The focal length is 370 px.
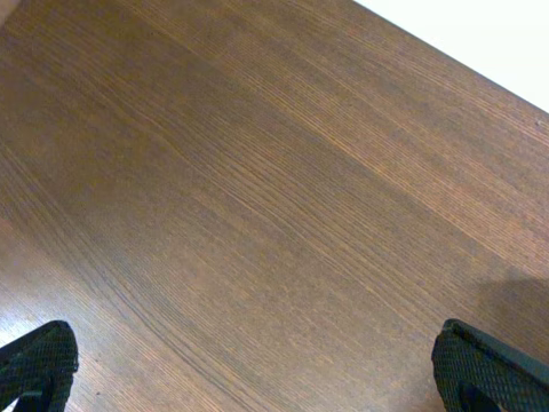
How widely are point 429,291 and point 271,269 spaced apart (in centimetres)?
15.5

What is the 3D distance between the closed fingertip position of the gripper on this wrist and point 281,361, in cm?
29.5

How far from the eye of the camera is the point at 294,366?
364 mm

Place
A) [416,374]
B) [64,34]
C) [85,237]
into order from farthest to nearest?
[64,34] > [85,237] > [416,374]

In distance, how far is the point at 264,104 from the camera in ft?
1.325

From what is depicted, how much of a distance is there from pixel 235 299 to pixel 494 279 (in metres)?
0.254

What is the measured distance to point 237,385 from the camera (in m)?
0.365

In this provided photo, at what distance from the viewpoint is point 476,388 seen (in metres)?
0.081

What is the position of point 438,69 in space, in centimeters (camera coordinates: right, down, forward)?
(17.2, -14.4, 39.5)

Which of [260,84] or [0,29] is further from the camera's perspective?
[0,29]

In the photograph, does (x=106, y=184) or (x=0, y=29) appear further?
(x=0, y=29)

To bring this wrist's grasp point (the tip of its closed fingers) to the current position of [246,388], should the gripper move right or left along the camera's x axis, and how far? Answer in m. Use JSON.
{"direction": "left", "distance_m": 0.024}

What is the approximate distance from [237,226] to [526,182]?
29.2cm

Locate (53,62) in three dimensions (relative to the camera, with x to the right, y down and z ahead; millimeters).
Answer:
(-264, -171, 431)

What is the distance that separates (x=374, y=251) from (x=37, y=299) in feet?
1.187

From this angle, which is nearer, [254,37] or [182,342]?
[182,342]

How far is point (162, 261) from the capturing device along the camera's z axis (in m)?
0.387

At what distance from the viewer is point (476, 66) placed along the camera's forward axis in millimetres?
389

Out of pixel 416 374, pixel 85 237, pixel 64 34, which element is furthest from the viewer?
pixel 64 34

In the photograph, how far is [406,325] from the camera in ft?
1.187

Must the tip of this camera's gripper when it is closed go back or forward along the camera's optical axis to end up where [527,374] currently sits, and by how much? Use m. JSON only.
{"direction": "back", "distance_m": 0.029}

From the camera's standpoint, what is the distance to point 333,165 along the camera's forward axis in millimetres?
389

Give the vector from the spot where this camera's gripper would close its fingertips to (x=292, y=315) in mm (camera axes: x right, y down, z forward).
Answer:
(21, 75, 275)

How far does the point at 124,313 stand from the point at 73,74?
0.281 metres

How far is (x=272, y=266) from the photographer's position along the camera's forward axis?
1.242 feet

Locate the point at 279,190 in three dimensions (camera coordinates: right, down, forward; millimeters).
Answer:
(5, -16, 389)

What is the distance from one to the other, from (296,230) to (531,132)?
256 millimetres
